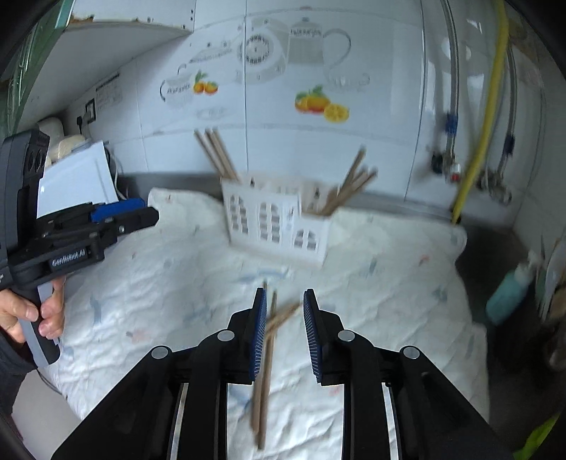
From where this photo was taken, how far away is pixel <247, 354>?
2.7 inches
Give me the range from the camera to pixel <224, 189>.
13.9 inches
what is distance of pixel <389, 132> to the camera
12.5 inches
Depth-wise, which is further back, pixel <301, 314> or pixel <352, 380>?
Pixel <301, 314>
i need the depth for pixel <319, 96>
12.6 inches
